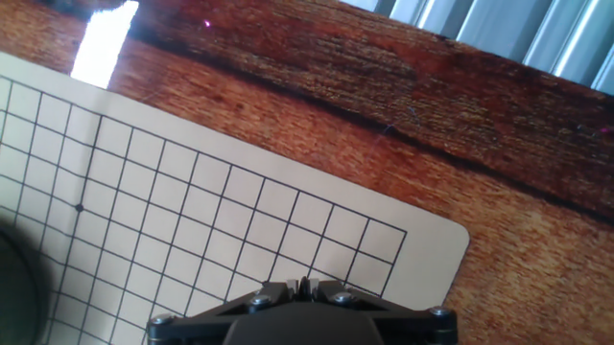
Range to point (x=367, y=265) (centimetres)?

Approximately 27.3 cm.

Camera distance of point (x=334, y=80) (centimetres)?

Approximately 26.2 cm.

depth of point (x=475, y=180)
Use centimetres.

Approximately 25.5 cm.

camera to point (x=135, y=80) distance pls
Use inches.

Approximately 11.2 in.

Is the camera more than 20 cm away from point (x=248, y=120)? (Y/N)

Y.

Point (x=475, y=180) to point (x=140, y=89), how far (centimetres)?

Approximately 21.8 cm.

